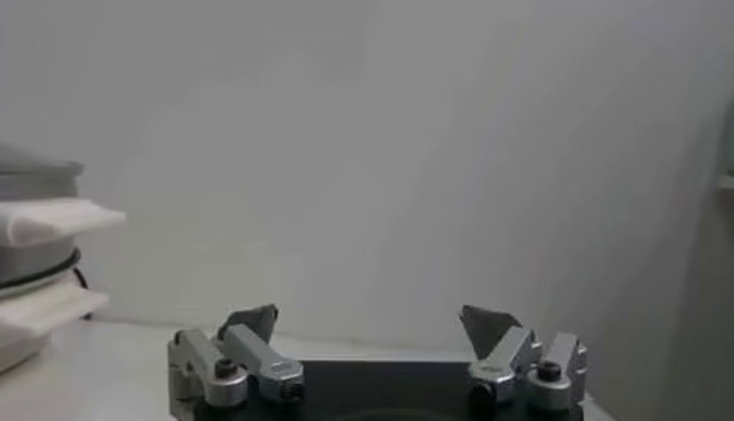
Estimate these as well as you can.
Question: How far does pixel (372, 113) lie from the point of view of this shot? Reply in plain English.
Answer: The camera is 652 millimetres from pixel (372, 113).

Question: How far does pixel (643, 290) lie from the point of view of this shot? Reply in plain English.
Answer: The camera is 704 millimetres from pixel (643, 290).

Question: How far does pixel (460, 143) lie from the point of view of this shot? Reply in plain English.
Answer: The camera is 664 millimetres from pixel (460, 143).

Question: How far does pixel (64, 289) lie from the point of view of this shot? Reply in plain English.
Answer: The camera is 327 millimetres from pixel (64, 289).

